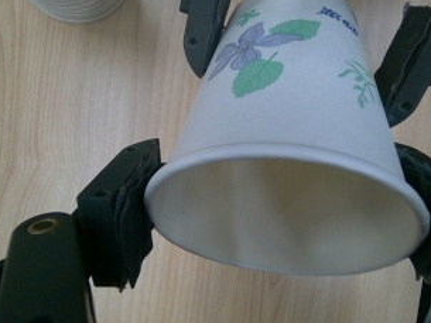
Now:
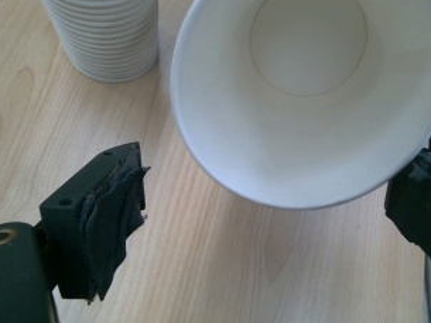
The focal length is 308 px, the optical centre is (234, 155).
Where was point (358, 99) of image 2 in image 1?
moved
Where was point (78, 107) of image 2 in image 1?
[58, 59]
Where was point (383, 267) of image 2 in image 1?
hidden
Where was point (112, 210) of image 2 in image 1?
on the gripper
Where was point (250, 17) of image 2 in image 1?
moved
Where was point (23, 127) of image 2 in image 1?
[8, 91]
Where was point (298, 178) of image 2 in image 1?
moved
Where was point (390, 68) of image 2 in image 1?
moved
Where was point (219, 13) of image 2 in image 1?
moved
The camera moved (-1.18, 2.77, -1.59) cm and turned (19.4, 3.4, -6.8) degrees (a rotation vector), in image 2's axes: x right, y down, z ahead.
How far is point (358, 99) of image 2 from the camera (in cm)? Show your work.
Match in image 1: it moved, so can't triangulate
Depth ≈ 11.3 cm
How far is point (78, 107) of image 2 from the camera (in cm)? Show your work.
Match in image 1: (58, 59)
Lens distortion: small
Corrected for the turn = (58, 59) rotated by (-19.4, -3.4, 6.8) degrees = (50, 144)
Disparity in y = 144 - 107 = 37 px
Pixels from centre = 144 - 155 = -11 px
Depth = (focal length * move down - pixels from centre * move ahead) / disparity = (308 * 2.77 - (-11) * (-1.59)) / 37 = (853.16 - 17.49) / 37 = 835.67 / 37 = 22.6 cm
